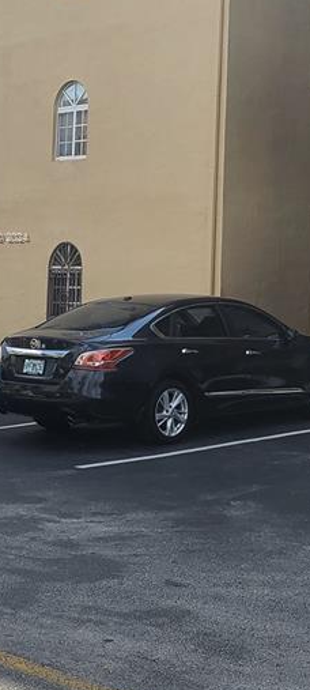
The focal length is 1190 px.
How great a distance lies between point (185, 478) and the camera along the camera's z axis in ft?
32.5

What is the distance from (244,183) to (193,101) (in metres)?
1.45

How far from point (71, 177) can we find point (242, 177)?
11.9ft

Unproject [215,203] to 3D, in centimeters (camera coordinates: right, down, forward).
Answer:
(89, -208, 1741)

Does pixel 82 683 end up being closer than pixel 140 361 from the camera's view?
Yes

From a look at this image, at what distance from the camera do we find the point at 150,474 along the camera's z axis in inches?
397

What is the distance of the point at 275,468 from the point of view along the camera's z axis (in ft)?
34.0

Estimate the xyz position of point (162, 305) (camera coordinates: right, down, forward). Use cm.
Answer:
(8, -40, 1194)

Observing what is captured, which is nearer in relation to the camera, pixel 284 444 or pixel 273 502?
pixel 273 502

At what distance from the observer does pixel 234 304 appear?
501 inches

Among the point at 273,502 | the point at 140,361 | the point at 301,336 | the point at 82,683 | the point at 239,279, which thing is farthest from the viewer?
the point at 239,279

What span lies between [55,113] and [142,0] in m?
2.83

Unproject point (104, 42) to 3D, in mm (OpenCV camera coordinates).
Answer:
(-848, -4962, 19351)

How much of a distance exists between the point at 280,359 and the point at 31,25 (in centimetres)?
1059

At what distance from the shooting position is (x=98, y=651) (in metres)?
5.47

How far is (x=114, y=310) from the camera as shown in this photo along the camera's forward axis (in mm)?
11926

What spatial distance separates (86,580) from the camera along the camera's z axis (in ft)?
22.1

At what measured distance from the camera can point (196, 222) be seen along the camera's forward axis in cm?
1769

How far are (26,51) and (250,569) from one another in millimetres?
15766

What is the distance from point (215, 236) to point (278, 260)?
1.48m

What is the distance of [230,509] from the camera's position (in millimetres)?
8710

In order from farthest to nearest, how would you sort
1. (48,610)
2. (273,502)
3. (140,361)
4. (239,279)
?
(239,279) → (140,361) → (273,502) → (48,610)
